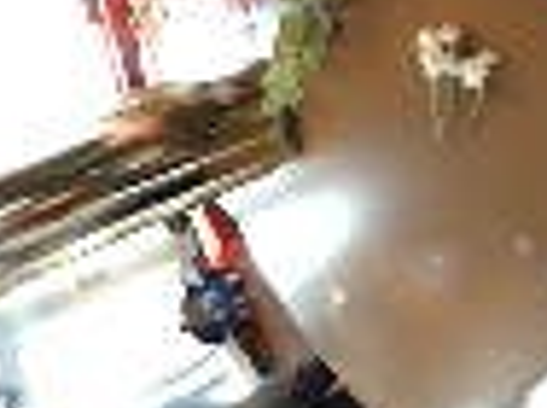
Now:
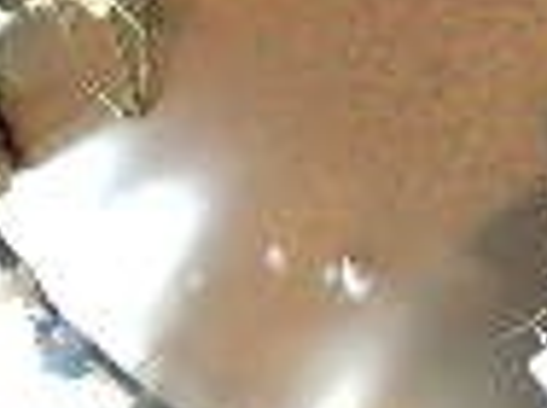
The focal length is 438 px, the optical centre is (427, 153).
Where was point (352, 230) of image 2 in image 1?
out of view
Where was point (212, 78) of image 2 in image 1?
[522, 133]
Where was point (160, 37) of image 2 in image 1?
[489, 103]
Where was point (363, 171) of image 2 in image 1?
out of view
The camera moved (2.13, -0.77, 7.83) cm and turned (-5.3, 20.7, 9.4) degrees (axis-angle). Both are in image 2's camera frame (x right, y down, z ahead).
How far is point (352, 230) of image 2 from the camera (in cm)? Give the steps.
Match in image 1: out of view, so can't triangulate
Depth ≈ 10.1 cm
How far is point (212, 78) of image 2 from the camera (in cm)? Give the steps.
Match in image 1: (522, 133)
Lens distortion: too large to triangulate
Depth ≈ 9.3 cm
